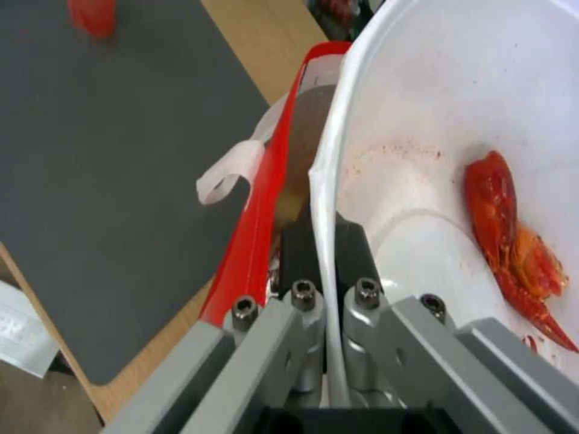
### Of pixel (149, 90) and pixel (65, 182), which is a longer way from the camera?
pixel (149, 90)

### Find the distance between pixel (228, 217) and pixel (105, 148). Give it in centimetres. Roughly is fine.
18 cm

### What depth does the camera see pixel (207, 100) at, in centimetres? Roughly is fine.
48 cm

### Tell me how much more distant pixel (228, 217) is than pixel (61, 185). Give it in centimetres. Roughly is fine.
9 cm

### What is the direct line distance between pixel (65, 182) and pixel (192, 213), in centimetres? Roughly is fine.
15 cm

